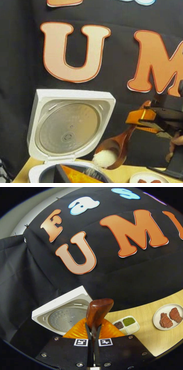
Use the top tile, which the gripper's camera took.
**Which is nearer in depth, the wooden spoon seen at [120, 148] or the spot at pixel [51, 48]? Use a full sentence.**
Depth-wise, of the wooden spoon seen at [120, 148] and the spot at pixel [51, 48], the nearer is the wooden spoon seen at [120, 148].

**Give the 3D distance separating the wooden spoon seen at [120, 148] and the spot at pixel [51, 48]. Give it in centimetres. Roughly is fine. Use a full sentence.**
The wooden spoon seen at [120, 148] and the spot at pixel [51, 48] are 64 centimetres apart.

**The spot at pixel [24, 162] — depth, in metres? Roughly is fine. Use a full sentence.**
From where the picture was taken, the spot at pixel [24, 162] is about 1.02 metres away.

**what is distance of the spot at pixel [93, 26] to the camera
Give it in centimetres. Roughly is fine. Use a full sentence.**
The spot at pixel [93, 26] sits 81 centimetres from the camera.

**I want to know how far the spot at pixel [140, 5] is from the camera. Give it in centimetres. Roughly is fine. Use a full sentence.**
The distance between the lens and the spot at pixel [140, 5] is 79 centimetres.

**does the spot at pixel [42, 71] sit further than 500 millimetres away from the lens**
yes

